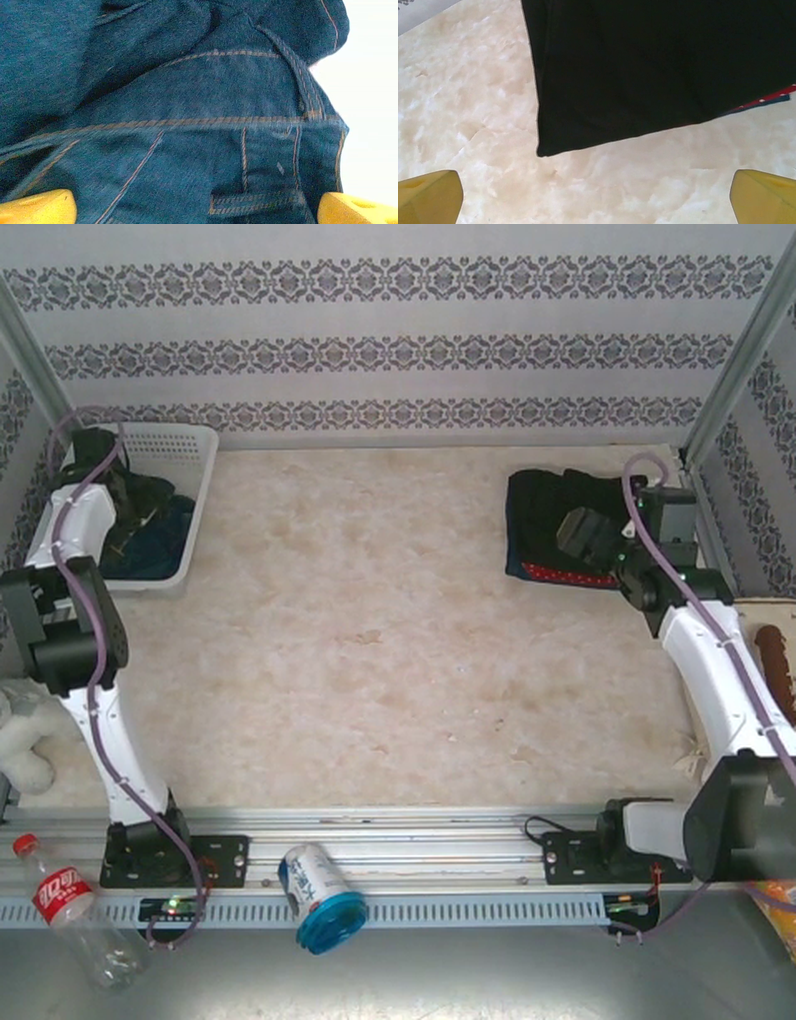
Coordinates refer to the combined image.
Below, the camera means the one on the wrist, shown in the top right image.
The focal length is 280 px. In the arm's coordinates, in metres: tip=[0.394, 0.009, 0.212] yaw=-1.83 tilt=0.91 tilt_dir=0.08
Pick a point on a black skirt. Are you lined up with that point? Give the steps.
Black skirt: at (664, 29)
Spot straight below the gripper: (676, 190)
Offset right in the image: about 0.016 m (measured parallel to the ground, though from here the point appears left of the landing spot)
Offset up in the image: about 0.125 m
Image right, in the arm's axes = (cos(yaw), sin(yaw)) = (cos(-1.83), sin(-1.83)) = (-0.256, -0.967)
Image up, in the arm's axes = (-sin(yaw), cos(yaw)) = (0.967, -0.256)
Move = offset right * image right + offset up * image up = 0.016 * (-0.256, -0.967) + 0.125 * (0.967, -0.256) = (0.117, -0.047) m
Goal = tip + move = (0.394, 0.009) + (0.117, -0.047) = (0.511, -0.038) m
Distance to move = sqrt(0.117^2 + (-0.047)^2) = 0.126 m
Lined up (within 0.02 m)? 0.126 >= 0.02, so no
